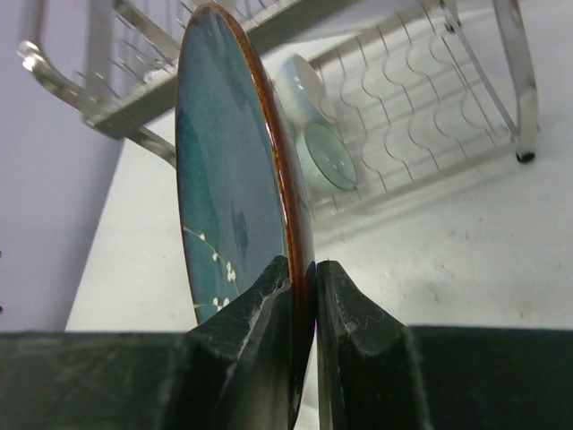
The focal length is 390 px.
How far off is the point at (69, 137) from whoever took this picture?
It's 87.7cm away.
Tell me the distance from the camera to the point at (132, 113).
Approximately 34.8cm.
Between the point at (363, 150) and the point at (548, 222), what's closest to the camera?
The point at (548, 222) is closer to the camera.
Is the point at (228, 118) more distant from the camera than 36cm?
nope
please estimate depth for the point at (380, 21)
Approximately 64.1cm.
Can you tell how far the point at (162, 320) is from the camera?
72.3cm.
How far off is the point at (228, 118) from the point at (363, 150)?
My estimate is 45.0cm.
